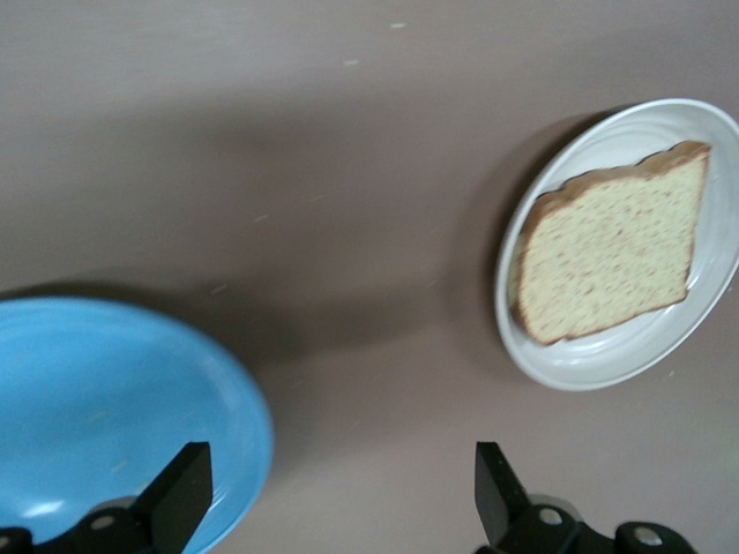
The side of the gripper that the bread @ [612, 260] is on is the right.
The beige plate @ [601, 372] lies to the gripper's right.
In the wrist camera image, the vertical offset of the bread @ [612, 260] from the gripper's pointing line is 6.5 centimetres up.
Measured along the approach axis, the fingertips are short of the bread @ [612, 260] by 14.4 centimetres.
Moving straight along its axis, the tool tip reaches the level of the beige plate @ [601, 372] after 17.5 centimetres.
